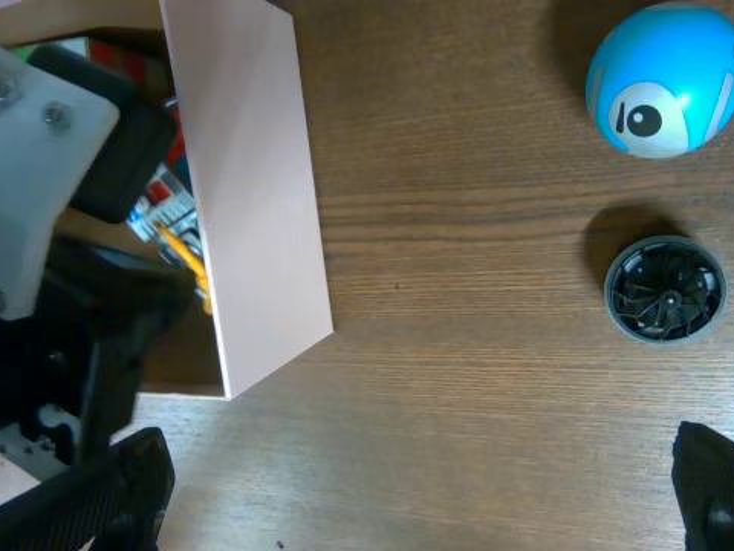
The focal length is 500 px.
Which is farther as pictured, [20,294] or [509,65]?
[509,65]

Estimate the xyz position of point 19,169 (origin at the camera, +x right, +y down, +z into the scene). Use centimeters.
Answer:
(-9.7, -3.0, 14.7)

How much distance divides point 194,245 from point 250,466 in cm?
19.1

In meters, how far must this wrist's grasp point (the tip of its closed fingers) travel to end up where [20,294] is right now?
0.126

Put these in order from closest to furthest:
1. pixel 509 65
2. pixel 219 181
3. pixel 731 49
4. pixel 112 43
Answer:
pixel 731 49, pixel 219 181, pixel 509 65, pixel 112 43

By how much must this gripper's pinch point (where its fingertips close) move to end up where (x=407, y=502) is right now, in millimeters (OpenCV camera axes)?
(19, 114, 228)

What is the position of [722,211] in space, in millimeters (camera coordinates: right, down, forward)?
(171, -31, 223)

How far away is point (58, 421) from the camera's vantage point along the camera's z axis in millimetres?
164

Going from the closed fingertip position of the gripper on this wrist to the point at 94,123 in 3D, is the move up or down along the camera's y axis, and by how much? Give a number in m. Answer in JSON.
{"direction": "up", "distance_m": 0.078}

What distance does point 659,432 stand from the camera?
25.3 cm

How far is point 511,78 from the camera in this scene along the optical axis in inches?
9.76

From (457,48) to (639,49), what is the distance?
0.100m

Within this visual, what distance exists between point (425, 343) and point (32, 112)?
21.5 centimetres

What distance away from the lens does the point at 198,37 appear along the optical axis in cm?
21.3

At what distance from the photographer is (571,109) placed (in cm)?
24.0

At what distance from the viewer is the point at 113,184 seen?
6.47 inches

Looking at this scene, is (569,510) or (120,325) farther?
(569,510)

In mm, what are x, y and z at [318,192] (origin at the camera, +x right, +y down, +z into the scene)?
(-28, -50, 302)

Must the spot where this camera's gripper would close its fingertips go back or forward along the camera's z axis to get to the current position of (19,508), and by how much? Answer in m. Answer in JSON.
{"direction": "back", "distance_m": 0.024}

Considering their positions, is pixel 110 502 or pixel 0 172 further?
pixel 0 172

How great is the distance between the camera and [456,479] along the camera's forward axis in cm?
30.6

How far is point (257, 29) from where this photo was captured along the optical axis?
0.254 meters

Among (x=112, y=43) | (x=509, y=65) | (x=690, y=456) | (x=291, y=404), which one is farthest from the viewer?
(x=291, y=404)

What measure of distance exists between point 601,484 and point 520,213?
161 millimetres

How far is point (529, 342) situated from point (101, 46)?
0.276 metres

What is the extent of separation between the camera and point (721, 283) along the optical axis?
0.208 m

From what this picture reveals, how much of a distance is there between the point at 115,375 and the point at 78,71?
3.59 inches
